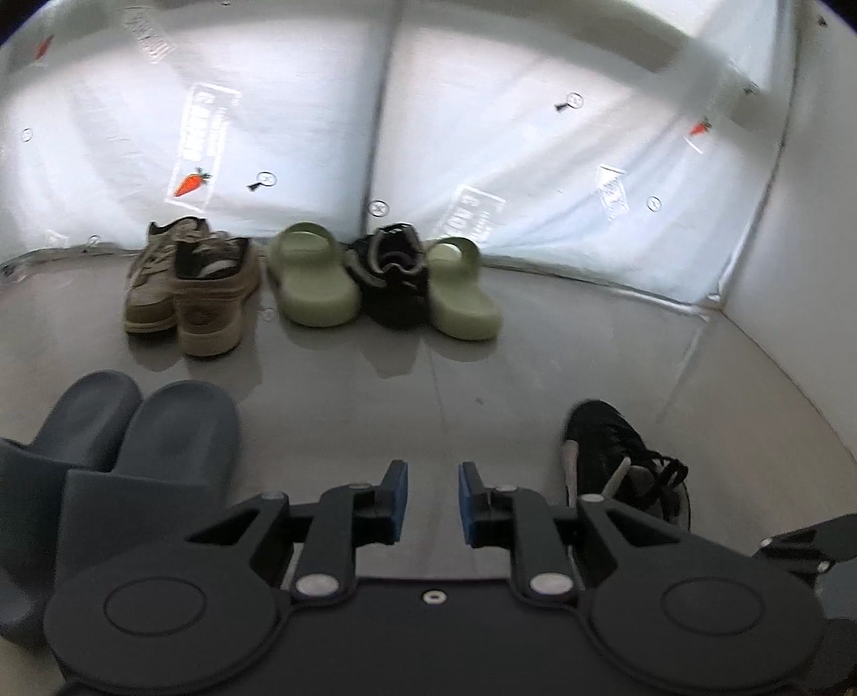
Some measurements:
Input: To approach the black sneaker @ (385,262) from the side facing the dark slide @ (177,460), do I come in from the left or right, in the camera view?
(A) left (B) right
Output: (A) left
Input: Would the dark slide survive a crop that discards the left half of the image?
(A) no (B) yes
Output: (A) no
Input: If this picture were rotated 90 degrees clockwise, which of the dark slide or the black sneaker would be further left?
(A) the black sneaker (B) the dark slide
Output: (B) the dark slide
